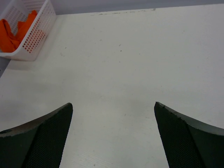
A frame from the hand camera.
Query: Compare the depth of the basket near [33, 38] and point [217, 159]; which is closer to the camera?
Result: Point [217, 159], I think.
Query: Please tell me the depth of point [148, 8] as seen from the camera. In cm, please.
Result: Close to 55.3 centimeters.
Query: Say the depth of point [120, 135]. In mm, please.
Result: About 383 millimeters from the camera.
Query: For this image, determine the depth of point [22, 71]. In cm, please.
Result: 61.6 centimeters.
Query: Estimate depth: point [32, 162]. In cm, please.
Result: Approximately 7.8 centimeters.
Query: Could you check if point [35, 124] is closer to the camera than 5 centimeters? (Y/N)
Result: N
